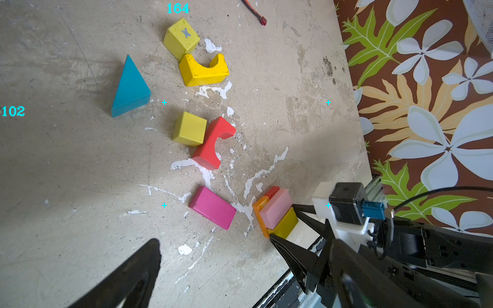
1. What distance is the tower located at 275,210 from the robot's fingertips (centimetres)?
18.7cm
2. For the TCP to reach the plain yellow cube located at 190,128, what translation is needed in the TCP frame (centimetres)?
6.2cm left; 1.9cm up; 13.3cm forward
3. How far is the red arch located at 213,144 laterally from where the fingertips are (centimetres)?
3.8cm left
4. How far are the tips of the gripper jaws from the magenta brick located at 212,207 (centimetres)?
13.9cm
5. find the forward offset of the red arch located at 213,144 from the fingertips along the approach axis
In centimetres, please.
14.0cm
